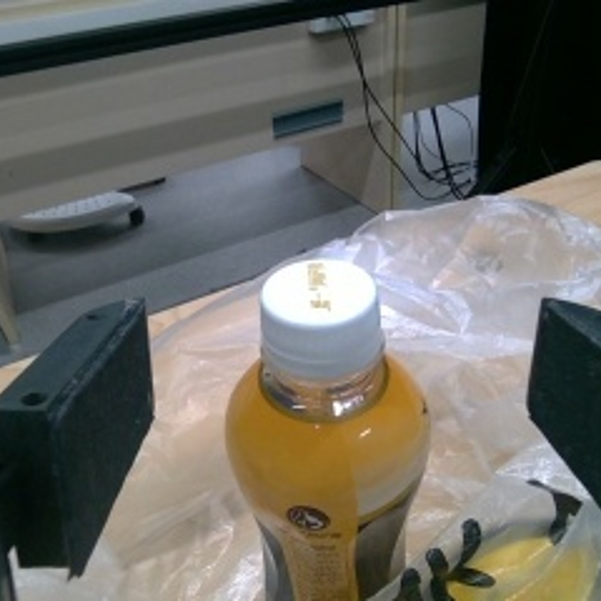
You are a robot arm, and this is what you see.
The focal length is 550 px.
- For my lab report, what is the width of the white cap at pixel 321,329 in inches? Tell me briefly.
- 1.1 inches wide.
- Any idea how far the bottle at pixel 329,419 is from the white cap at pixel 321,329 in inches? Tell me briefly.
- About 1.0 inches apart.
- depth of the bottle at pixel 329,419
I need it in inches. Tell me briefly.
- Close to 5.4 inches.
